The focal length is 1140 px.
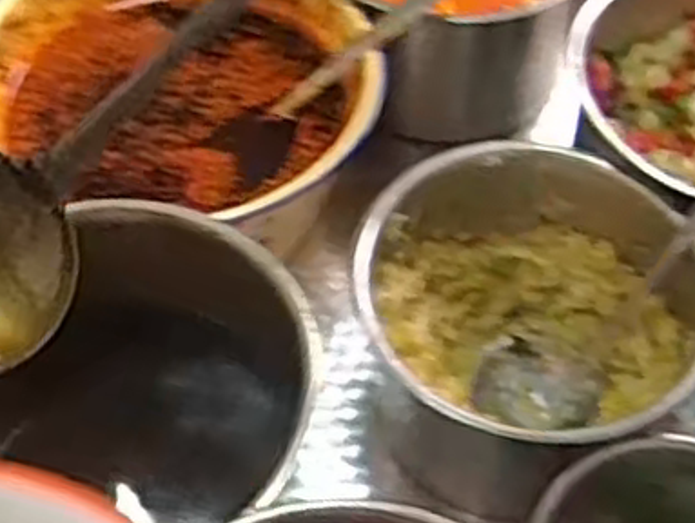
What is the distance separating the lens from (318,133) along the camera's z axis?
1.884 feet

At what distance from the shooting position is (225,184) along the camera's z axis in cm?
55.3

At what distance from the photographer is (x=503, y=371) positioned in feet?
1.819

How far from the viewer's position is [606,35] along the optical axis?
24.32 inches

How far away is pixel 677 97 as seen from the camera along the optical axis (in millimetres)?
631

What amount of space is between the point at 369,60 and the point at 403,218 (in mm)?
96

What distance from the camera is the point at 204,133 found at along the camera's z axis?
0.578 metres

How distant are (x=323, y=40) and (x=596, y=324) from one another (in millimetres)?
204

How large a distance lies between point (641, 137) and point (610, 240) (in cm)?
10.5

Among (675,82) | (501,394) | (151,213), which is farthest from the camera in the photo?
(675,82)

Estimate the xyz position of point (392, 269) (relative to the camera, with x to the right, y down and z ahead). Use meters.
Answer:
(0.022, 0.004, 0.540)

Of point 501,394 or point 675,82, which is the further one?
point 675,82

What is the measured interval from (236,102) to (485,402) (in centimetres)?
19.9

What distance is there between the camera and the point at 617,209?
0.536m

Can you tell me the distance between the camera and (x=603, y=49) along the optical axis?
2.036ft

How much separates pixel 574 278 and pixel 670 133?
12.5 centimetres

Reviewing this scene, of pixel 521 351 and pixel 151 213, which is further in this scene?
pixel 521 351

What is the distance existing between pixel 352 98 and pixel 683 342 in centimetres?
20.1

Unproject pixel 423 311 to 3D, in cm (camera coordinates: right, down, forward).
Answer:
(3.7, 2.4, 55.4)

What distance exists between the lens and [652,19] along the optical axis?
61.4 centimetres

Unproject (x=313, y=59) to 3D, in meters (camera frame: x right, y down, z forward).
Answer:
(-0.018, -0.108, 0.601)

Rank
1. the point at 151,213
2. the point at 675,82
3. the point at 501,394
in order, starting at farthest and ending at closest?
the point at 675,82 → the point at 501,394 → the point at 151,213
